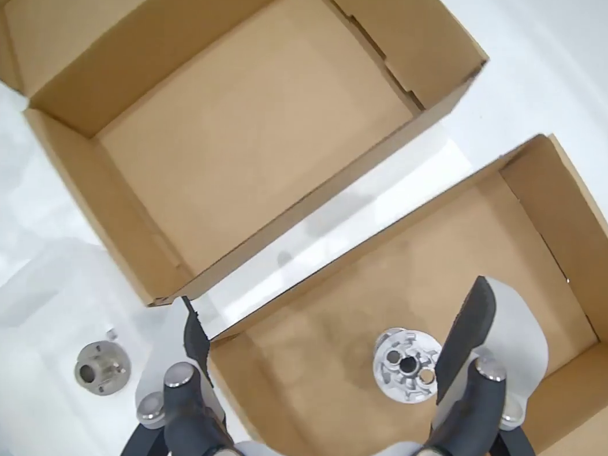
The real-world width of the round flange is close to 5 centimeters.
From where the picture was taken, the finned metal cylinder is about 23 centimeters away.
